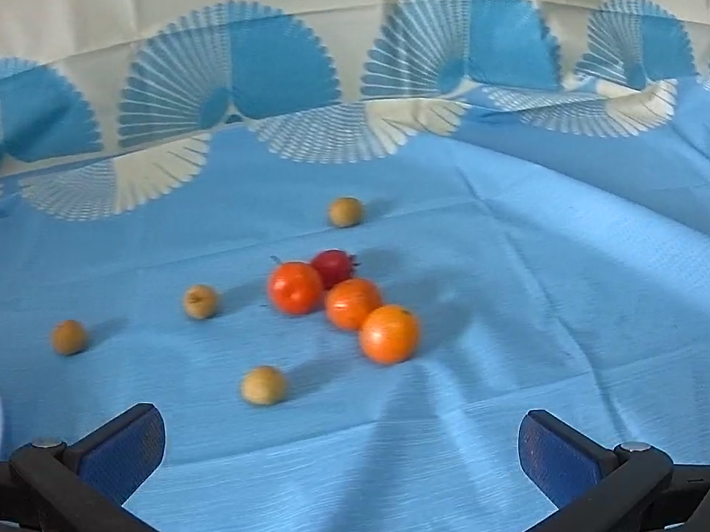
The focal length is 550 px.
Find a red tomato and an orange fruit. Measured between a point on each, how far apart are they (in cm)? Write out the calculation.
Red tomato: pixel (293, 285), depth ≈ 37.6 cm
Orange fruit: pixel (354, 298), depth ≈ 35.6 cm
Offset across the image ≈ 4.2 cm
Depth offset = 37.6 - 35.6 = 2.0 cm
Distance = √(offset across the image² + depth offset²) = √(4.2² + 2.0²) = 4.7 cm
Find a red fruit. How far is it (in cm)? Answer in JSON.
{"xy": [334, 266], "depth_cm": 39.6}
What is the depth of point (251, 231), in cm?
47.4
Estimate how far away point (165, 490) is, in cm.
28.2
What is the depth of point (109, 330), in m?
0.398
